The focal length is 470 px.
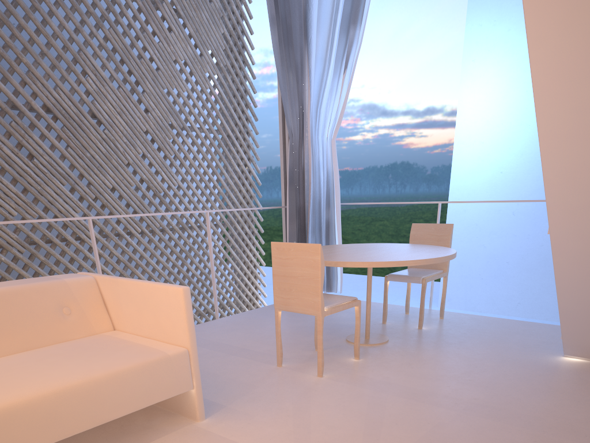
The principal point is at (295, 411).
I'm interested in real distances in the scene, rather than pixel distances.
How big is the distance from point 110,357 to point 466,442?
0.85m

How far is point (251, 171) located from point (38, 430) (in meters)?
4.44

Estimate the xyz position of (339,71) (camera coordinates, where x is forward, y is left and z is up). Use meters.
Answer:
(2.12, -0.20, 1.52)

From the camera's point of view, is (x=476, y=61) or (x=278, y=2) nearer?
(x=278, y=2)

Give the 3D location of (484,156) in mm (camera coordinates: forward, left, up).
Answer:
(7381, -2947, 3986)

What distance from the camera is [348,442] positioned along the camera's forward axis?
3.70ft

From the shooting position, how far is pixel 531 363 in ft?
5.24

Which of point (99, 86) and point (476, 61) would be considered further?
point (476, 61)

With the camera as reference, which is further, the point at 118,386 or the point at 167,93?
the point at 167,93

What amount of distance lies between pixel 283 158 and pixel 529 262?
6366mm

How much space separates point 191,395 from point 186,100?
144 inches

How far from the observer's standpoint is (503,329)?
199 cm

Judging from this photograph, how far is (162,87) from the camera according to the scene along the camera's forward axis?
3.65m

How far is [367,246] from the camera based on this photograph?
1.94 metres

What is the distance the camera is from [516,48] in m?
6.68

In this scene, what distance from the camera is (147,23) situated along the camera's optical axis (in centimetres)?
348

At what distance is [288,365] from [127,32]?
3204 millimetres

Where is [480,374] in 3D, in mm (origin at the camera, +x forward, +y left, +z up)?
(1517, -593, 120)

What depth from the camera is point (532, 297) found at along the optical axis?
25.0ft

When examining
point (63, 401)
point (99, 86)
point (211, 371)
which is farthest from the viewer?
point (99, 86)

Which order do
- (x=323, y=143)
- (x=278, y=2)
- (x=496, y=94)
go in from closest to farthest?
1. (x=278, y=2)
2. (x=323, y=143)
3. (x=496, y=94)

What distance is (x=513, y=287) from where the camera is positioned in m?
7.75

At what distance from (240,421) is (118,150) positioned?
315 centimetres
